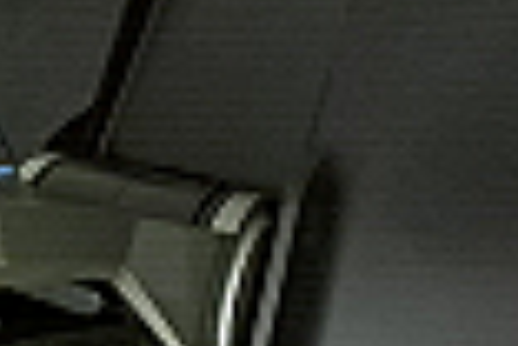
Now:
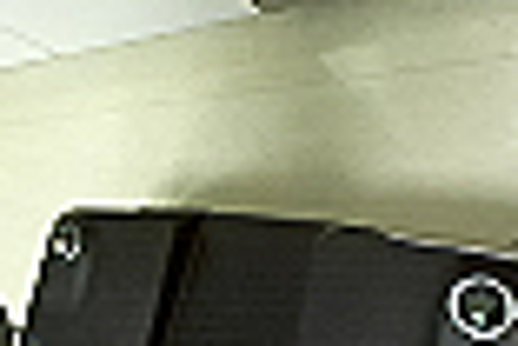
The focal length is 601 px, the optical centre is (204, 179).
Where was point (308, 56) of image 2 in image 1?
out of view
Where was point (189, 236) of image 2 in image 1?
out of view
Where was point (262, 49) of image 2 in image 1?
out of view
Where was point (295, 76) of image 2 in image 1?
out of view
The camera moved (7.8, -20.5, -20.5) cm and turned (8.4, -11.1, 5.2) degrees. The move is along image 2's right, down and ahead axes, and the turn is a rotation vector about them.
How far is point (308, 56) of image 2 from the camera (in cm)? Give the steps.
Same point in image 1: out of view, so can't triangulate
Estimated depth ≈ 100.8 cm
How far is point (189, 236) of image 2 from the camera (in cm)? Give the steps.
Same point in image 1: out of view, so can't triangulate
Estimated depth ≈ 78.2 cm
